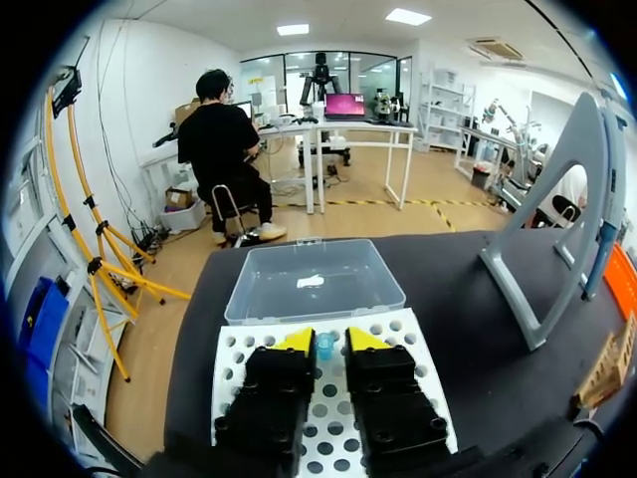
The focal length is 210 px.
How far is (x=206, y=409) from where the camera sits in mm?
119

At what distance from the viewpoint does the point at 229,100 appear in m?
3.196

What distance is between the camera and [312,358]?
87mm

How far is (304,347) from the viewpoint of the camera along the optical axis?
89mm

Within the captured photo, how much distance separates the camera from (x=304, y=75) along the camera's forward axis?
12.675 ft

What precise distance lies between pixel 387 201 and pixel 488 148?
3.907 metres

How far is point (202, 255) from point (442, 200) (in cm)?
230.4

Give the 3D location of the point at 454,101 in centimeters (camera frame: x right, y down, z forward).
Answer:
(266.1, -315.0, 306.4)

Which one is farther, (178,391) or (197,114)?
(197,114)

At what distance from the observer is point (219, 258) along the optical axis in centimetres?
26.8

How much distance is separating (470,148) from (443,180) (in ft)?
8.300

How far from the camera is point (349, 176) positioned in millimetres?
2392

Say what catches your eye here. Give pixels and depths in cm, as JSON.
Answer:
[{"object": "white perforated tip box", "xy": [224, 389], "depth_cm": 8.9}]

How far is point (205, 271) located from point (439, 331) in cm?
29.1

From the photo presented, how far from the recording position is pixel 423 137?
141.07 inches

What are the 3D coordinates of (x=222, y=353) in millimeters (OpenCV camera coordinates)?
(-65, 64, 107)

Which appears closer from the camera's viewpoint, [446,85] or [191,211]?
[191,211]

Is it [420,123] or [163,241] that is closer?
[163,241]
